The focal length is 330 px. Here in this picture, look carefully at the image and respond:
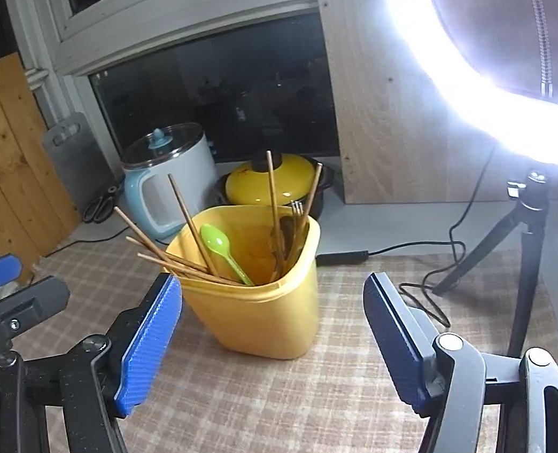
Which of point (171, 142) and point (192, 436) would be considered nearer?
point (192, 436)

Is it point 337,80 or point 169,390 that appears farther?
point 337,80

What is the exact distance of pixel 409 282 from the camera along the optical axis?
394mm

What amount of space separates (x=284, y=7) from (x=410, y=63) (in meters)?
0.219

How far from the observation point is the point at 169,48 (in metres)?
0.575

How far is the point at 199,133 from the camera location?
0.548m

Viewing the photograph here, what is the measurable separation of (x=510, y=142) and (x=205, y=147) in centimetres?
48.6

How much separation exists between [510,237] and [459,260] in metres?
0.100

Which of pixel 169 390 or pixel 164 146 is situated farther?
pixel 164 146

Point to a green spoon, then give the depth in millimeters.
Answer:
(223, 251), 358 millimeters

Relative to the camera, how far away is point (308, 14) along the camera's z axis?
0.474m

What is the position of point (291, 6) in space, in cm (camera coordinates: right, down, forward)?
(2.1, -34.6, 43.5)

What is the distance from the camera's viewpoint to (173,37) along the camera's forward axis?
51.1 cm

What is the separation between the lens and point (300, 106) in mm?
598

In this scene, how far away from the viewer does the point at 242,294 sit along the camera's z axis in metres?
0.261

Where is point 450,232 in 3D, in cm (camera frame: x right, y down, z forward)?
(25.3, 1.4, 44.1)

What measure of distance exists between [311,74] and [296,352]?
46.3 cm

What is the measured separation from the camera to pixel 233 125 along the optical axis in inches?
26.11
